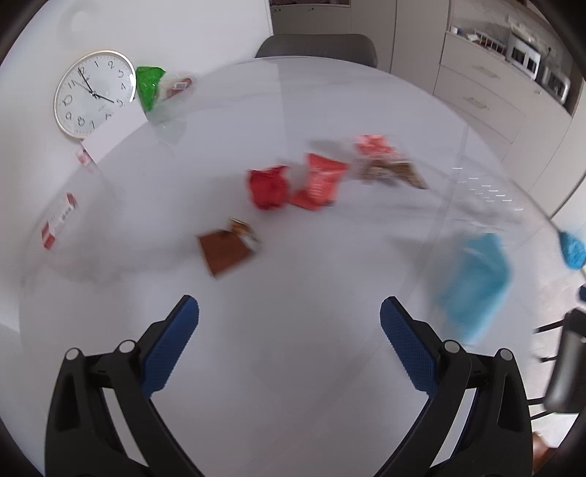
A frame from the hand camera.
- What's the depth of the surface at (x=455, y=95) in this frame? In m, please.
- I'd say 1.125 m.
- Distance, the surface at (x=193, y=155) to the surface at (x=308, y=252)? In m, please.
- That's roughly 0.273 m.
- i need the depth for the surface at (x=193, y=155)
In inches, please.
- Depth: 14.0 in.
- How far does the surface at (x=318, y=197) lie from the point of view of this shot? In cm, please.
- Close to 26.1 cm.
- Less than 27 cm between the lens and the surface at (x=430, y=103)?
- No.
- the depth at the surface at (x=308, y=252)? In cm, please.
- 24.5 cm, roughly.
